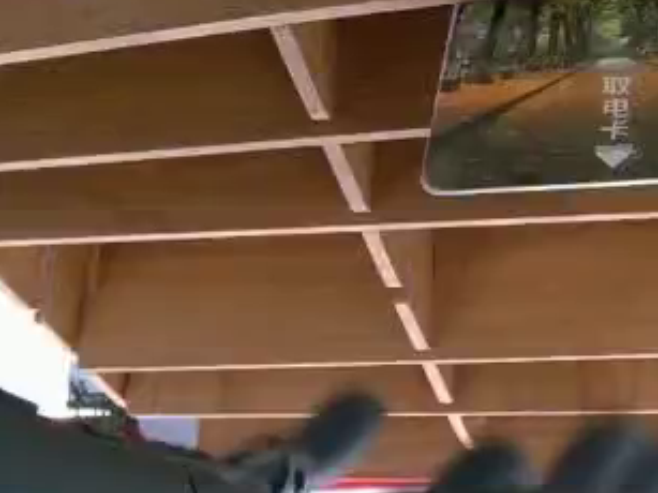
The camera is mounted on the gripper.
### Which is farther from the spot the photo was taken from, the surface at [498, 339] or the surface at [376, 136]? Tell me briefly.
The surface at [498, 339] is further away.

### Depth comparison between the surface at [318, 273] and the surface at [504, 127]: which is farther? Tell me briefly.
That's the surface at [318, 273].

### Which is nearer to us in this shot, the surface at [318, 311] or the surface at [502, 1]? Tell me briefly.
Should be the surface at [502, 1].

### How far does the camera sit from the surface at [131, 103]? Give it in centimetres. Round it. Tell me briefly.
20 cm from the camera.

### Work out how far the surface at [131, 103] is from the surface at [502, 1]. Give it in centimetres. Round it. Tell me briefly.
Straight line: 8 cm.

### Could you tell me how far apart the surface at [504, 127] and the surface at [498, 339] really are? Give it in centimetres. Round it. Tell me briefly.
That's roughly 10 cm.

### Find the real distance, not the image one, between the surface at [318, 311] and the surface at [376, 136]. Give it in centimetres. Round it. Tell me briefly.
That's roughly 8 cm.

